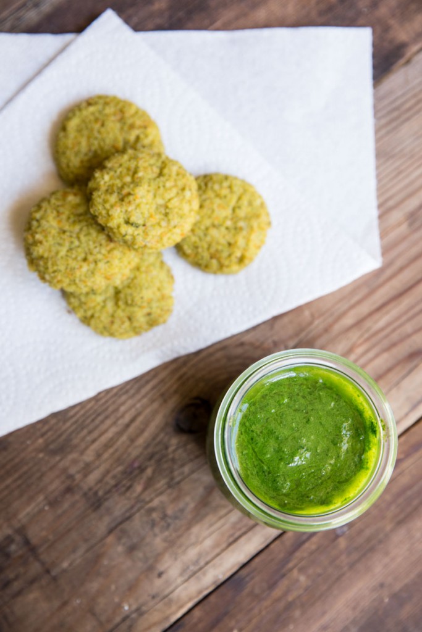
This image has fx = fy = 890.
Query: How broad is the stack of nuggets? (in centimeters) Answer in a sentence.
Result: The real-world width of the stack of nuggets is close to 9.5cm.
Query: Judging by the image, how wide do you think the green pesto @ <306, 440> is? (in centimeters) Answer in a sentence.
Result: To fit around the green pesto @ <306, 440>, the fingers should spread 6.5cm.
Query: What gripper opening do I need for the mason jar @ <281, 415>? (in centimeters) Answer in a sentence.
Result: The mason jar @ <281, 415> is approximately 8.2cm in width.
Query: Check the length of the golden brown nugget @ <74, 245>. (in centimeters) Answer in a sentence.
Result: The true length of the golden brown nugget @ <74, 245>, not its pixel size, is 5.1cm.
